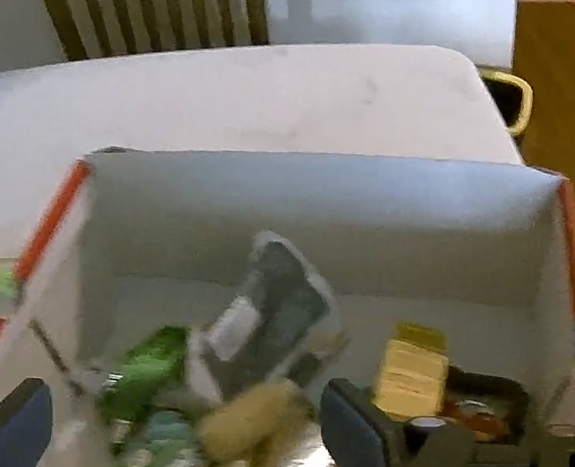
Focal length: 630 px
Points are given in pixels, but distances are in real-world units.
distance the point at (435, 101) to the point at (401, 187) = 23.2 cm
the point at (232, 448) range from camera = 28.4 cm
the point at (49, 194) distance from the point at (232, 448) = 30.3 cm
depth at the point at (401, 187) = 32.7 cm
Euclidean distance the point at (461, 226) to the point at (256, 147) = 21.9 cm
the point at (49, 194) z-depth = 49.4 cm
